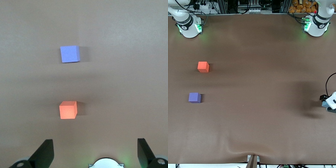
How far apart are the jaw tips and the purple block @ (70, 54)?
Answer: around 0.445 m
